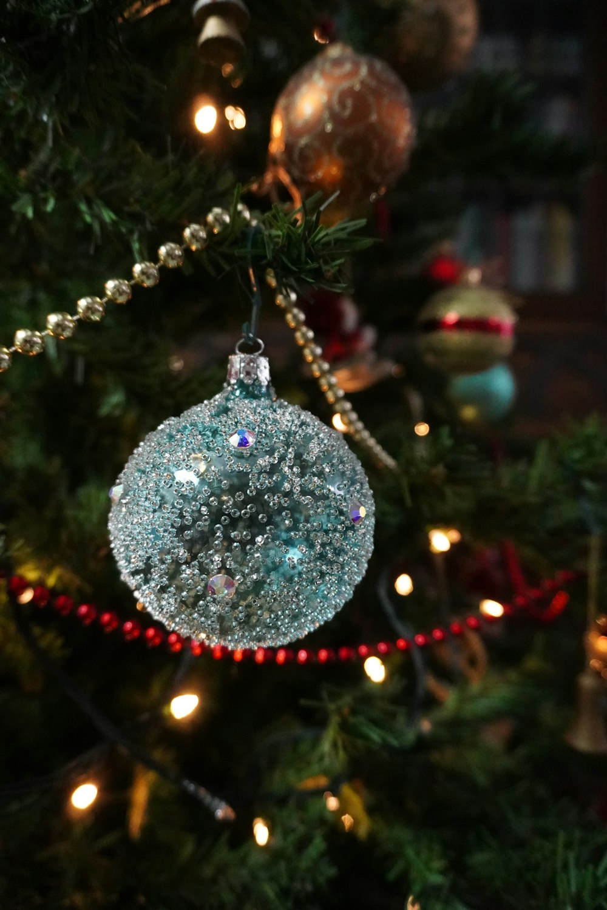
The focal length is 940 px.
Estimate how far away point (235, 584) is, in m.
0.261
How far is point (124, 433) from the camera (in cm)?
41.1
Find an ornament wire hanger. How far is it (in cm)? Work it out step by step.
Location: (255, 296)
Edge pixels: (255, 225), (257, 352)
Span in pixels = √((257 - 255)² + (352 - 225)²) = 127 px
True span ≈ 3.9 cm
Distance from the camera = focal length · true span / span in pixels = 940 · 3.9 / 127 = 28.9 cm
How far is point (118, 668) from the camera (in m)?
0.420
